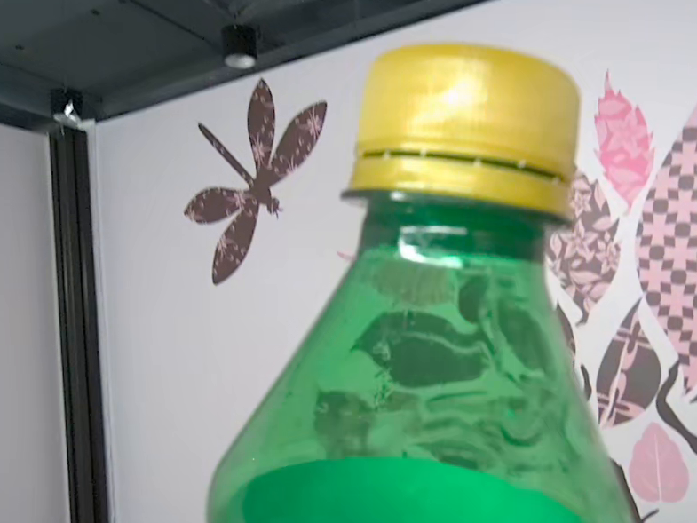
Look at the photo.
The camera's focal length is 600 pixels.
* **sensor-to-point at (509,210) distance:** 77 mm.
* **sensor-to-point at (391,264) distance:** 82 mm.
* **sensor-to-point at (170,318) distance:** 691 mm.
